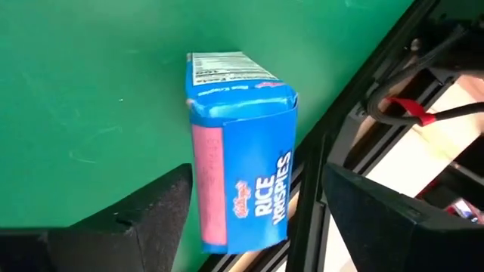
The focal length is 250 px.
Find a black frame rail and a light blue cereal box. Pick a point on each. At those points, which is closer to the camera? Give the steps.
Black frame rail: at (355, 113), depth ~ 21.6 cm
Light blue cereal box: at (242, 158), depth ~ 9.8 cm
Depths: 9.8 < 21.6
Closer: light blue cereal box
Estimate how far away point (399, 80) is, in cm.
19.5
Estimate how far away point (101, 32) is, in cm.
18.0
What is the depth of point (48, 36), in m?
0.177
